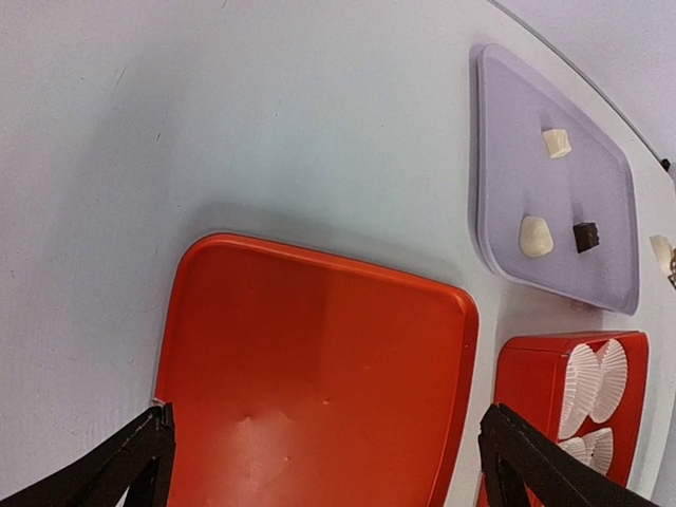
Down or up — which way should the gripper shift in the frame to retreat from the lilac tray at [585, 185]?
down
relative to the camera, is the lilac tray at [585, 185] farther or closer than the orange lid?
farther
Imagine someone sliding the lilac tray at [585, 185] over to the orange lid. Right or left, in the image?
left
